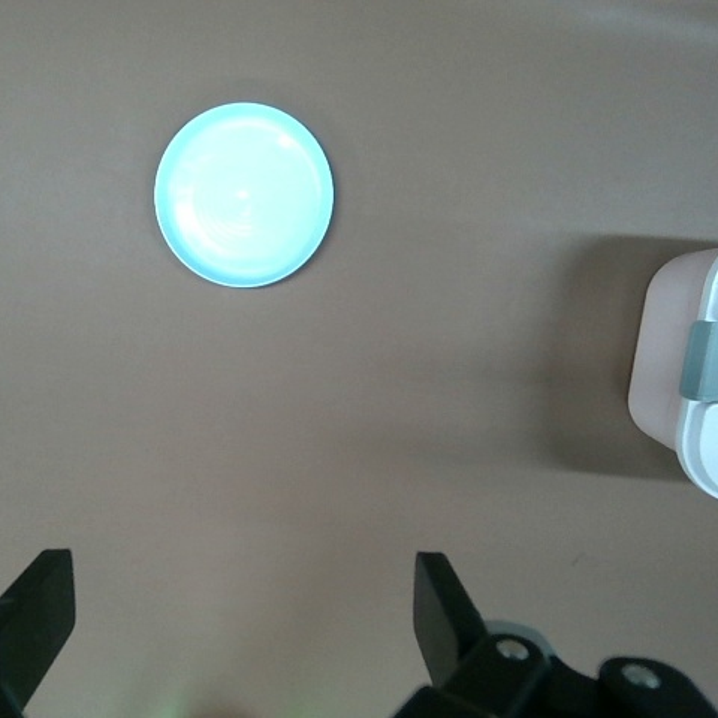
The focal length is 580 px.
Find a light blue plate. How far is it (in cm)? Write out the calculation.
Location: (243, 178)
Edges: (243, 103), (243, 286)
Size in the image = 286 - 103 = 183 px
Physical size ≈ 18.5 cm
Depth = focal length · physical size / size in the image = 580 · 18.5 / 183 = 58.6 cm
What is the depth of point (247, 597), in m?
0.684
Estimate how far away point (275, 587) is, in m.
0.680
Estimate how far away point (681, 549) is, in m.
0.647
